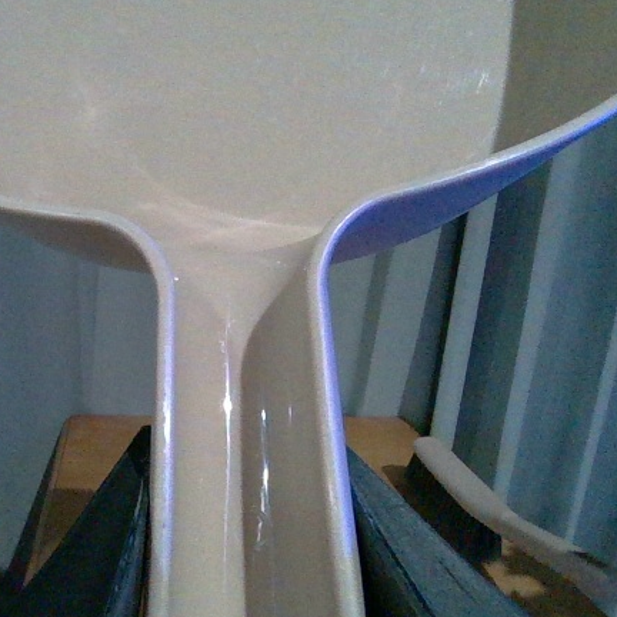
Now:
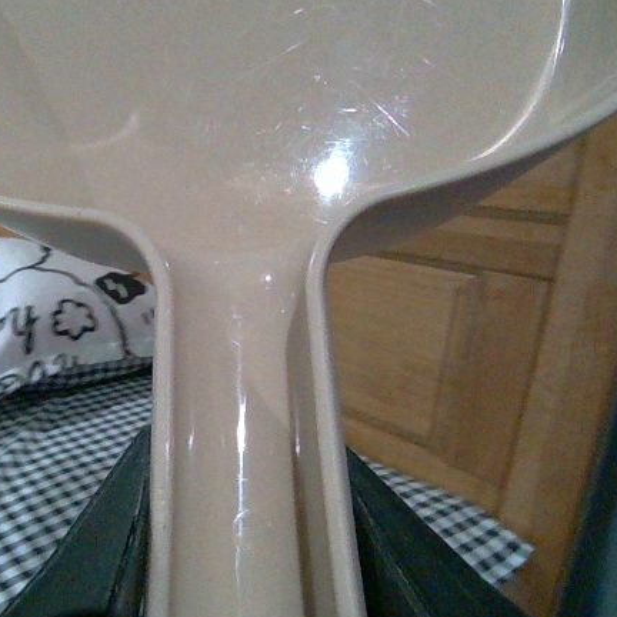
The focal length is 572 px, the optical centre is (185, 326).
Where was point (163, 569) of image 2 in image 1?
moved
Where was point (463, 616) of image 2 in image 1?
on the gripper
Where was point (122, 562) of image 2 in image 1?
on the gripper
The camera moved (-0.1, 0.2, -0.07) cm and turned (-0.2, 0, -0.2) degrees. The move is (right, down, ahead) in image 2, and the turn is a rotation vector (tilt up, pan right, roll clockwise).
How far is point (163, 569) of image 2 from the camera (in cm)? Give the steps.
Same point in image 1: it moved, so can't triangulate
Depth ~ 7.4 cm
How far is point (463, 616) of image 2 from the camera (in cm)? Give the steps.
Same point in image 1: it moves with the camera, so can't triangulate
Depth ~ 6.4 cm
